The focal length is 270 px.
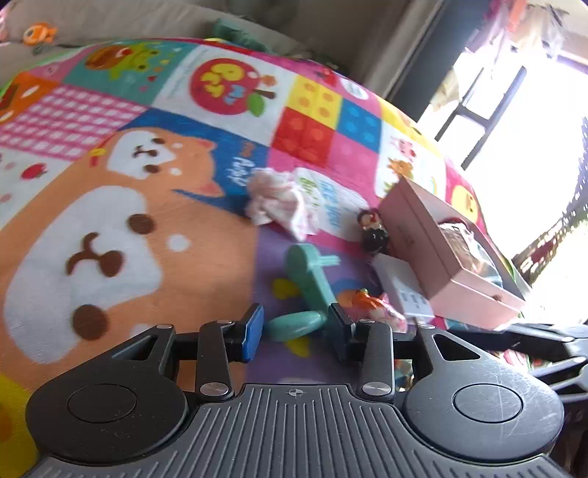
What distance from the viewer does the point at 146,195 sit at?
0.669 feet

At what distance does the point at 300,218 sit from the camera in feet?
0.829

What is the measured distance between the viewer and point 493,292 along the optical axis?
0.849ft

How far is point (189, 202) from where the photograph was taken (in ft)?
0.740

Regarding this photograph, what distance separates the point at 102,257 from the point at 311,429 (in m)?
0.162

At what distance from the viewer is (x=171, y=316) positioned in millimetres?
146

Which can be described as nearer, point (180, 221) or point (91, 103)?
point (180, 221)

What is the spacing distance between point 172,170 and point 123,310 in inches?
6.34

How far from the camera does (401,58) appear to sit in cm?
72.6

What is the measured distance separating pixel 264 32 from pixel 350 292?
112.3cm

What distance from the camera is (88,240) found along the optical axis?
14.6 centimetres

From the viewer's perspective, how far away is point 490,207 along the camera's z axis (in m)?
2.121

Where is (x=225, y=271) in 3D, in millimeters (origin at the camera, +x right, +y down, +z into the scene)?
(-50, 20, 191)

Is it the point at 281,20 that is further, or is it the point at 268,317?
the point at 281,20

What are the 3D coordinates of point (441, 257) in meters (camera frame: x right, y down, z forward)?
(0.153, 0.015, 0.258)

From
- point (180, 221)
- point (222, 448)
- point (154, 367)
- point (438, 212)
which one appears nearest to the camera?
point (222, 448)

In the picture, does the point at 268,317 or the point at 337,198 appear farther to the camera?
the point at 337,198

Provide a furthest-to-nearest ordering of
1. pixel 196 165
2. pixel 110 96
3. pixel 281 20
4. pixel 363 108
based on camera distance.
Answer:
pixel 281 20
pixel 363 108
pixel 110 96
pixel 196 165

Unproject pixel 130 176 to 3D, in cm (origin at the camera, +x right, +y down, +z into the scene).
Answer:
(-14.8, -6.0, 21.1)

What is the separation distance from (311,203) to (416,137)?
40.1 cm

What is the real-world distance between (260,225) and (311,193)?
0.402ft

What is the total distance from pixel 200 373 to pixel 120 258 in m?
0.125

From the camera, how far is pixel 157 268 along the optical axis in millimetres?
163
